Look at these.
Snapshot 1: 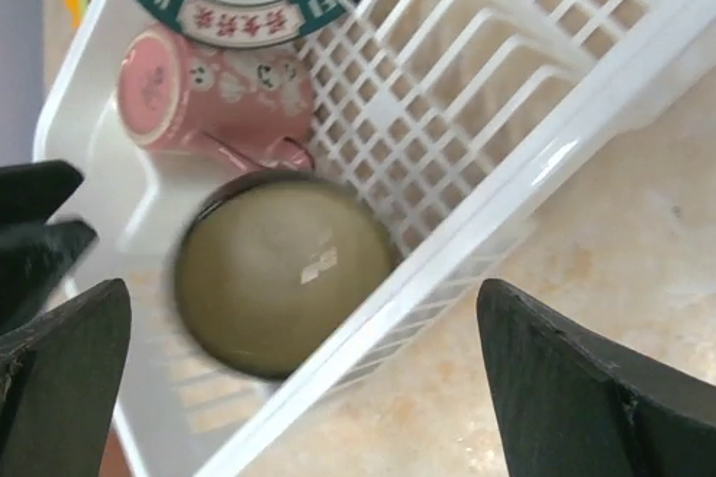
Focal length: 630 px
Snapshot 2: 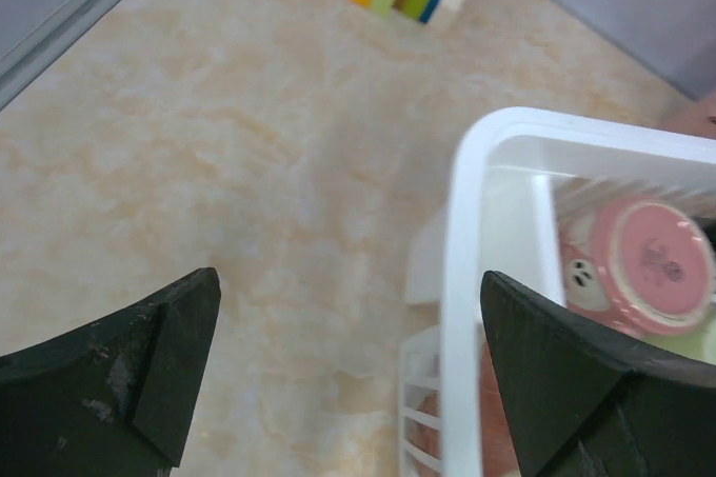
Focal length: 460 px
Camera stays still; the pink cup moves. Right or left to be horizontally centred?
left

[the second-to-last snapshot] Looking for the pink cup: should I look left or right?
left

